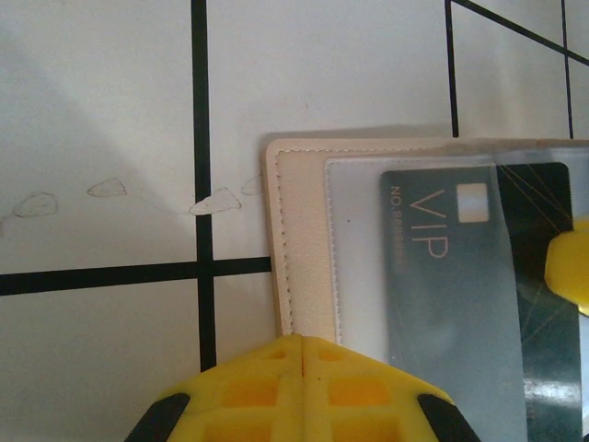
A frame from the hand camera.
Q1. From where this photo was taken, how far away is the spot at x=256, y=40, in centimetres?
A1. 9.7 centimeters.

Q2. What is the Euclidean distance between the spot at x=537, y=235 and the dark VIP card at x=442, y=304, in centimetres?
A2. 3.7 centimeters.

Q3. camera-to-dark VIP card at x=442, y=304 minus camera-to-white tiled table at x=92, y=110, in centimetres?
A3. 3.5 centimeters.

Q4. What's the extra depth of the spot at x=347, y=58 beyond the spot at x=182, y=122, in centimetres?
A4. 2.7 centimeters.

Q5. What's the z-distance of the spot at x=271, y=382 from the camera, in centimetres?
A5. 7.1 centimeters.

